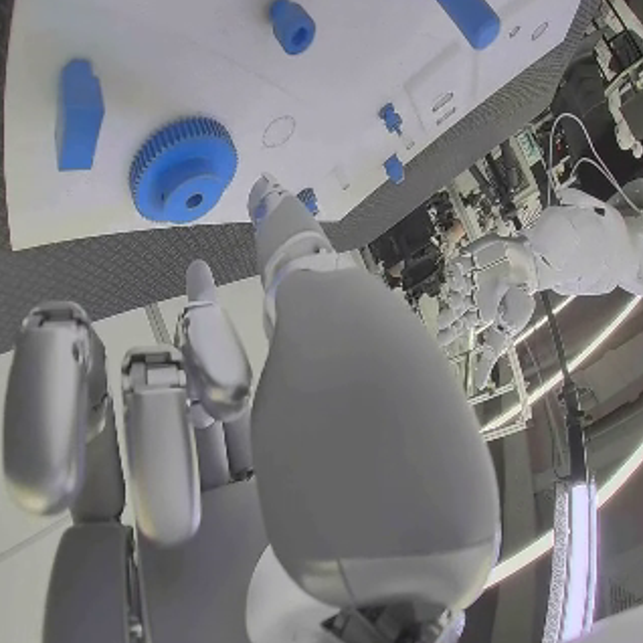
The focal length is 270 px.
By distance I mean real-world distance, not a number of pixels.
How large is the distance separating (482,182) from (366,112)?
2.429 feet

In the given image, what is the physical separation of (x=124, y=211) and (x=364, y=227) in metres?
0.514

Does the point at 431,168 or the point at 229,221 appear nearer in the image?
the point at 229,221

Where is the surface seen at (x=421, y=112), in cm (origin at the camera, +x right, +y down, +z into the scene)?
(9.7, -15.1, 21.7)

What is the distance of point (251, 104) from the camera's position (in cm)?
12.3

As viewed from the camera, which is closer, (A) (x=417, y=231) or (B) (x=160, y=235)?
(B) (x=160, y=235)

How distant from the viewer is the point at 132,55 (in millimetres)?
62

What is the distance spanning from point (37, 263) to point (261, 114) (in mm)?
162

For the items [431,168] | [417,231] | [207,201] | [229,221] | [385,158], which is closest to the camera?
[207,201]

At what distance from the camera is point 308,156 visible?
20.5 cm

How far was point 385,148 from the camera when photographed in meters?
0.272

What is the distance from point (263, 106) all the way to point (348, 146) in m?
0.115

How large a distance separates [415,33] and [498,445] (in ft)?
10.531

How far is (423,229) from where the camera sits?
75.77 inches

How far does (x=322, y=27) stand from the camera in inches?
3.97

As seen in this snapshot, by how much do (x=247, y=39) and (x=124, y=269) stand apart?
7.20 inches

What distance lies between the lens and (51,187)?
7.9 centimetres

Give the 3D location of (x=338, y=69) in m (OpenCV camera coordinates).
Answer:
(0.014, -0.116, 0.133)

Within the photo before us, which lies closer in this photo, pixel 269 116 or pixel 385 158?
pixel 269 116

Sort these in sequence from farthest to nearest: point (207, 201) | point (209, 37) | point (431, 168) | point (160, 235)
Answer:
point (431, 168), point (160, 235), point (207, 201), point (209, 37)

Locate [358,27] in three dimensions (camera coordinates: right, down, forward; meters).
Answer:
(0.024, -0.120, 0.110)

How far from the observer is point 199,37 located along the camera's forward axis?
73 mm

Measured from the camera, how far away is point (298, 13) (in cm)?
6.8
